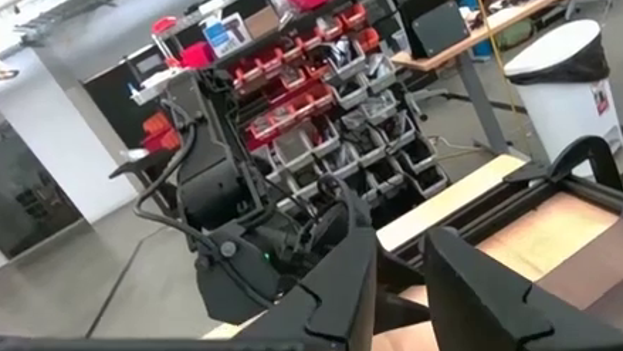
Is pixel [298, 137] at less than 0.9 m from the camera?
No
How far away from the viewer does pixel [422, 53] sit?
2.14 m
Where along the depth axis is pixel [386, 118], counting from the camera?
2.18 m
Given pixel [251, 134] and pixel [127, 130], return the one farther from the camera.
Pixel [127, 130]
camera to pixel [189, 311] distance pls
2.77 m
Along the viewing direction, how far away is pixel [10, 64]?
4.72 m
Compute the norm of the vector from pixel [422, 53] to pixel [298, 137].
0.71 m
